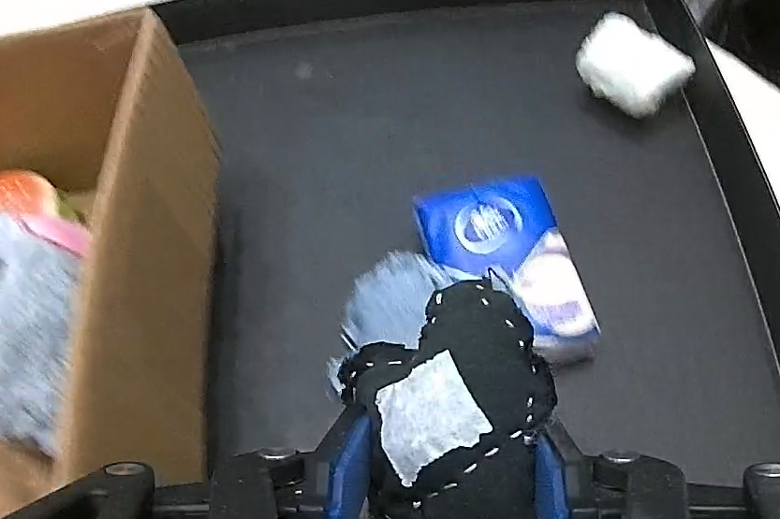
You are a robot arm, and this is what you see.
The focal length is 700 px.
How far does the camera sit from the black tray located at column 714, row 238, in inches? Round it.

About 11 in.

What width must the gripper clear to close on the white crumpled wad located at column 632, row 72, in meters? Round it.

About 0.05 m.

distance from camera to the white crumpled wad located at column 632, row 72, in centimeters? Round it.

About 28 cm.

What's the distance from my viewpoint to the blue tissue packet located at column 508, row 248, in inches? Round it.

About 10 in.

